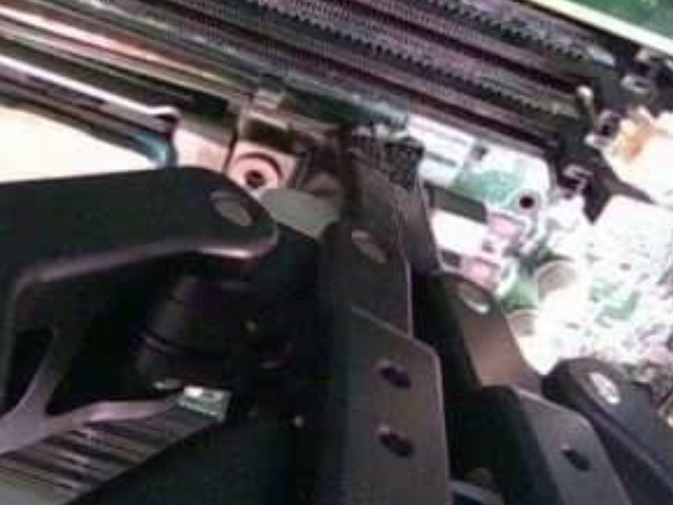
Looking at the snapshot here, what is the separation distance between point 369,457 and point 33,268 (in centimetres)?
3.6

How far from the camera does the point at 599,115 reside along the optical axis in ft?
0.43

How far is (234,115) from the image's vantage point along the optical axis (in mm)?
150

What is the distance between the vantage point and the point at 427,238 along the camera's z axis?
13.7 centimetres

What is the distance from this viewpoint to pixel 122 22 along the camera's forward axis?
144 mm

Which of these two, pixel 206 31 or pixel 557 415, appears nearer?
pixel 557 415

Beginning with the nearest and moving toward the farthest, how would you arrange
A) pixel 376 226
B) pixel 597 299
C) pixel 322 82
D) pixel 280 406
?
pixel 280 406 < pixel 376 226 < pixel 322 82 < pixel 597 299

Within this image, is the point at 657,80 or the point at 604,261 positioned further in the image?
the point at 604,261

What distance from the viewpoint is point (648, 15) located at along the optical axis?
106mm

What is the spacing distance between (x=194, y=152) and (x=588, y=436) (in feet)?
0.28

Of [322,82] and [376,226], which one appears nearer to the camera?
[376,226]

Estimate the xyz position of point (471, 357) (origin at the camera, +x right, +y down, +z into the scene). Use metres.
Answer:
(0.016, 0.012, 0.110)

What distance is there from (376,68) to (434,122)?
1.2 cm

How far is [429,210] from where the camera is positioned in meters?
0.15

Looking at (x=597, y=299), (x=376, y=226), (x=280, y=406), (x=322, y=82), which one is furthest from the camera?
(x=597, y=299)

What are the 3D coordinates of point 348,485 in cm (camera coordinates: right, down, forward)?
(0.1, 1.9, 7.4)

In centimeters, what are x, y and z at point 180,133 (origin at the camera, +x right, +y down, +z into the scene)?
(-2.5, -1.9, 14.9)

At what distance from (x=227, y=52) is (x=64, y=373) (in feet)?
0.21

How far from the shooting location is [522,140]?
0.14 meters

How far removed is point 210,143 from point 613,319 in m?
0.08

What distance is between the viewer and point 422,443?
8.4 centimetres

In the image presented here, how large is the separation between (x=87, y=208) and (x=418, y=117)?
0.224 ft

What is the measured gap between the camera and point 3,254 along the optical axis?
0.279ft
